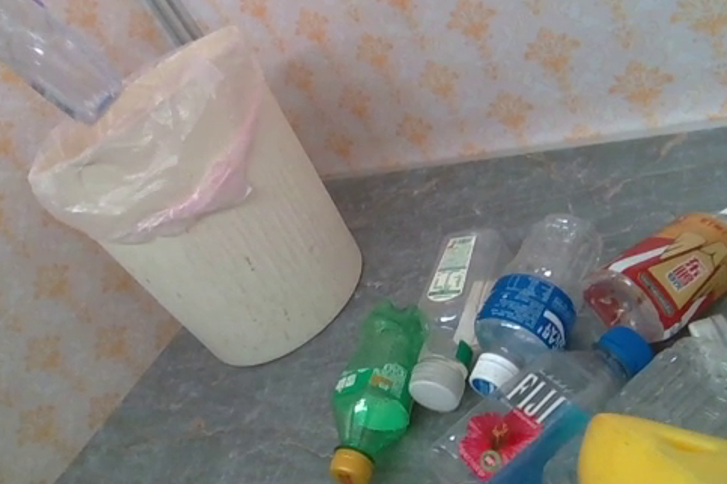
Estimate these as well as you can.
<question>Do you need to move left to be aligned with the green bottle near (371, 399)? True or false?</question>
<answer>false</answer>
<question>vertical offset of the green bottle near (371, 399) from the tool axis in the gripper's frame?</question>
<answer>246 millimeters down</answer>
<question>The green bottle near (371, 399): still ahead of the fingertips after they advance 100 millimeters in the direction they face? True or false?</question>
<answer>true</answer>
